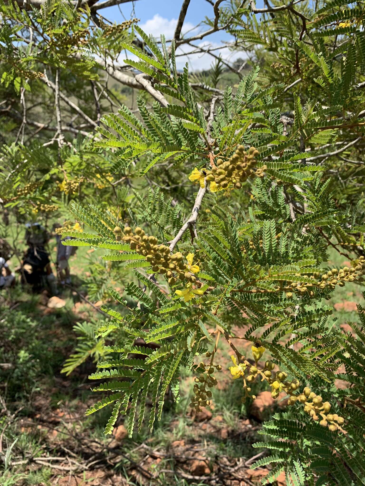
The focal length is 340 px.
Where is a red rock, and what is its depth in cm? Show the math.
Position in the image: (266, 404)
Edges: (250, 411), (286, 394)
Size in pixels = sqrt((286 - 250)**2 + (411 - 394)**2) = 40 px
True size ~ 20.0 cm
Distance from the camera = focal length * true size / size in pixels = 340 * 20.0 / 40 = 170.0 cm
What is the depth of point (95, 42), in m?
0.894
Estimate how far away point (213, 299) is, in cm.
47.3
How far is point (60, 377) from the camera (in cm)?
201.1
